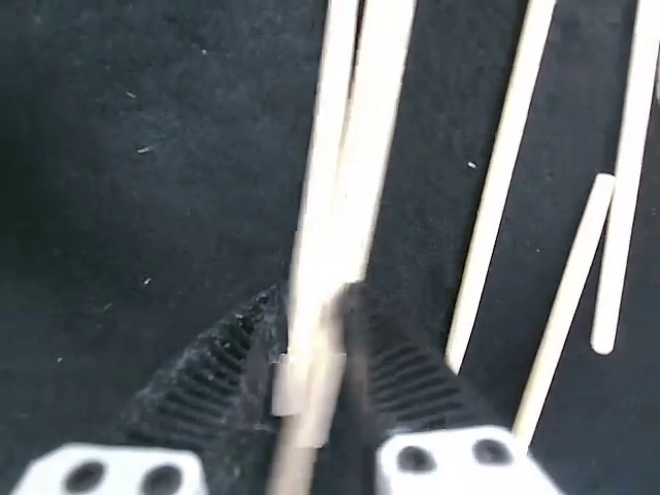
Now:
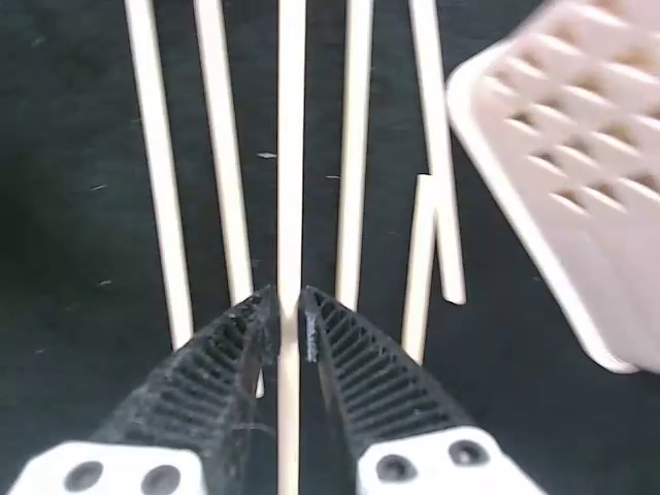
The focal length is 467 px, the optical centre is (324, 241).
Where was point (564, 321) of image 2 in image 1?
out of view
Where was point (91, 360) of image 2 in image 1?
[123, 373]
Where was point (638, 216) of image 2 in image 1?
out of view
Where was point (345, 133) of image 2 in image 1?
[504, 101]
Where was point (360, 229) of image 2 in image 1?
[496, 244]
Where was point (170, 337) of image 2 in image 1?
hidden
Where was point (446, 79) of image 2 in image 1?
out of view
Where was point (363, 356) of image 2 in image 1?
on the gripper
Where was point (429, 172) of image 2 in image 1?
[613, 172]
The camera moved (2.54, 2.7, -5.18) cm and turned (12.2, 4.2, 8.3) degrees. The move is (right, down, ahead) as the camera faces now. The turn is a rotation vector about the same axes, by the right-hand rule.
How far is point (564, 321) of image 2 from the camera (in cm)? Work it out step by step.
Same point in image 1: out of view, so can't triangulate
Depth ≈ 19.7 cm
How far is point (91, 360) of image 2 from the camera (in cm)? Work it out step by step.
Same point in image 1: (123, 373)
Lens distortion: small
Without the rotation = (123, 373) rotated by (-12.2, -4.2, -8.3) degrees = (91, 532)
Parallax in y = 532 - 360 = 172 px
Pixels from centre = 532 - 241 = 291 px
Depth = (focal length · move down - pixels from centre · move ahead) / parallax = (467 · 2.7 - 291 · (-5.18)) / 172 = (1260.9 - (-1507.38)) / 172 = 2768.28 / 172 = 16.1 cm
